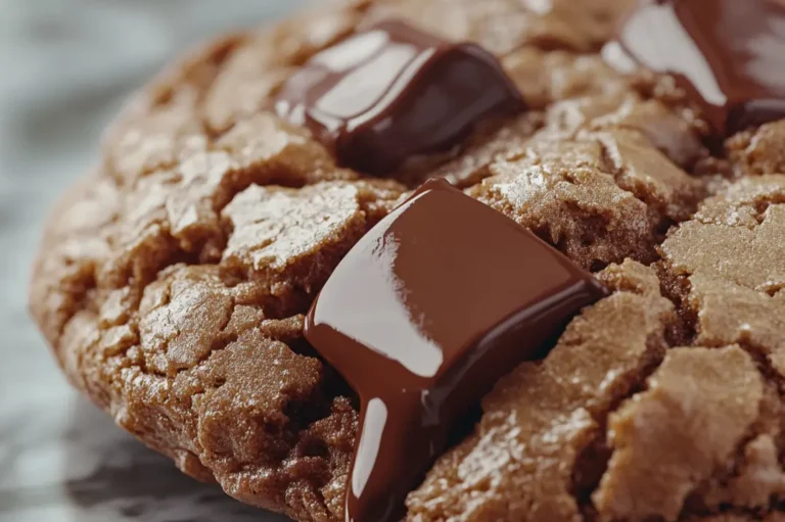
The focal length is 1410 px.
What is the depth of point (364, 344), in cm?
9.1
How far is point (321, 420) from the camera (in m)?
0.095
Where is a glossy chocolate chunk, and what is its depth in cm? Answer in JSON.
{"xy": [395, 95], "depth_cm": 10.5}
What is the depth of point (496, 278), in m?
0.090
